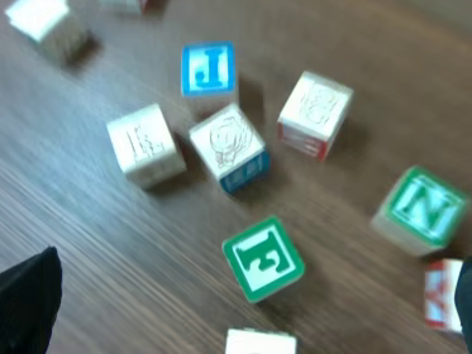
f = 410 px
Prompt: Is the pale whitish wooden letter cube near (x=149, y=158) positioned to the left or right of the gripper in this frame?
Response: Left.

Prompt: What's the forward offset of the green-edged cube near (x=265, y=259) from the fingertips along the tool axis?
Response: 7.5 cm.

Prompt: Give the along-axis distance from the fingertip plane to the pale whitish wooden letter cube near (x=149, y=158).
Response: 11.7 cm.

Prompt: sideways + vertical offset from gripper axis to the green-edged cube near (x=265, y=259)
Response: 0.2 cm to the right; 6.4 cm down.

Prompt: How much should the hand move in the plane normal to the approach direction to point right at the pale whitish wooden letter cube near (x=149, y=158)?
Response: 5.8 cm to the left; 3.4 cm down.

